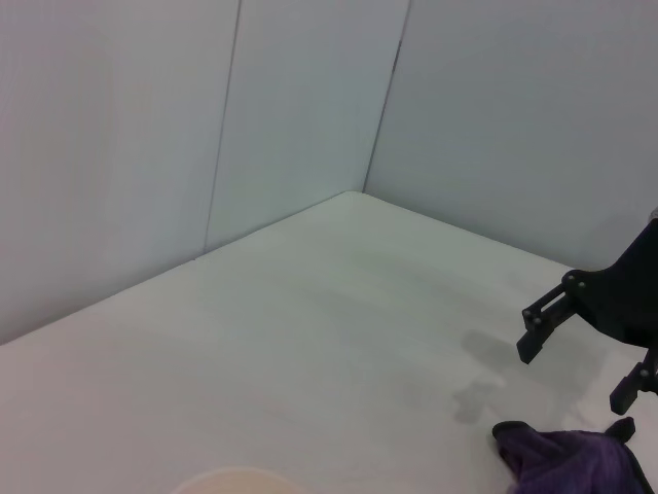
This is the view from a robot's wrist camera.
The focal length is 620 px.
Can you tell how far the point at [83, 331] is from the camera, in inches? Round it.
Approx. 19 inches.

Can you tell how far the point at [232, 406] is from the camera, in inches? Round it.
Approx. 17 inches.

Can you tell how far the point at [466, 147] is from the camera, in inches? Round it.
Approx. 34 inches.

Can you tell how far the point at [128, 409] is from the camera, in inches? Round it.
Approx. 16 inches.

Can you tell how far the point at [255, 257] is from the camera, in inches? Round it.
Approx. 26 inches.

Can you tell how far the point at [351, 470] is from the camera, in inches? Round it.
Approx. 16 inches.

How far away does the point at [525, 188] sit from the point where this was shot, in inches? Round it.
Approx. 34 inches.

